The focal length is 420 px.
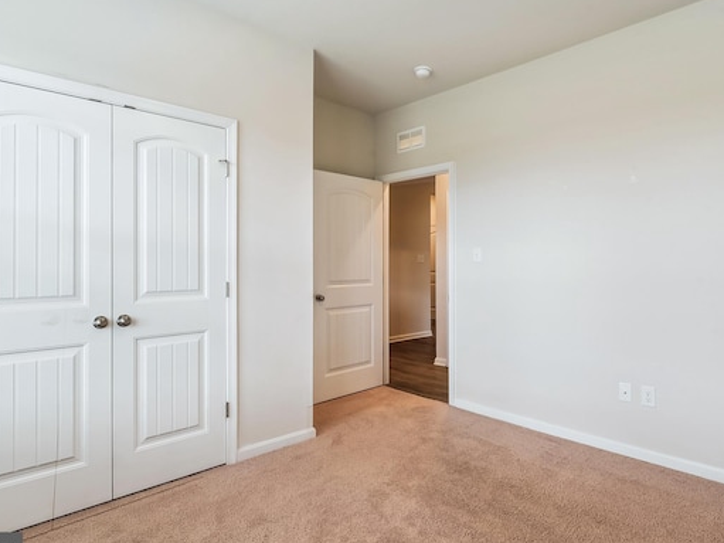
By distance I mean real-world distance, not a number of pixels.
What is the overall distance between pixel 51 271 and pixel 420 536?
2.05 m

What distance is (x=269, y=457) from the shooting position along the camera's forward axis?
2.64 metres

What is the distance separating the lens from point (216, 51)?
2459 mm

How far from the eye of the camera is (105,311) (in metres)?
2.12

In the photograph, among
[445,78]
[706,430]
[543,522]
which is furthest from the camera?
[445,78]

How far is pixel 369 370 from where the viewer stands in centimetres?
403

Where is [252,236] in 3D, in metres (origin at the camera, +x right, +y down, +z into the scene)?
(-0.68, -0.22, 2.62)

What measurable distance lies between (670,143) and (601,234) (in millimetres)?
644

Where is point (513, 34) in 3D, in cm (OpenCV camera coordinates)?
(99, -154, 262)

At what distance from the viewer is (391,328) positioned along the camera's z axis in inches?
257

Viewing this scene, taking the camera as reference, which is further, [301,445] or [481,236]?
[481,236]

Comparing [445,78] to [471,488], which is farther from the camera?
[445,78]

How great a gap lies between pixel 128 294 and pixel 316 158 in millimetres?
2088

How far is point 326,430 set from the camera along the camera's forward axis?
3.04m

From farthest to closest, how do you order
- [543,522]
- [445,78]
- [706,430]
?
[445,78]
[706,430]
[543,522]

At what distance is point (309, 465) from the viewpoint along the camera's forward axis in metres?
2.52

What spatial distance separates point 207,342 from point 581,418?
2481 mm

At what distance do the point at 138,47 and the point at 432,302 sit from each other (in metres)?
6.10

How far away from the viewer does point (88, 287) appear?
207 cm

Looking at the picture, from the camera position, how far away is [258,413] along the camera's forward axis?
8.78 ft

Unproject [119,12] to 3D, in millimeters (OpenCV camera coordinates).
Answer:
(-1227, -1320, 2130)

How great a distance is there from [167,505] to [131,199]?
1543 millimetres

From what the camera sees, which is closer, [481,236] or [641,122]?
[641,122]
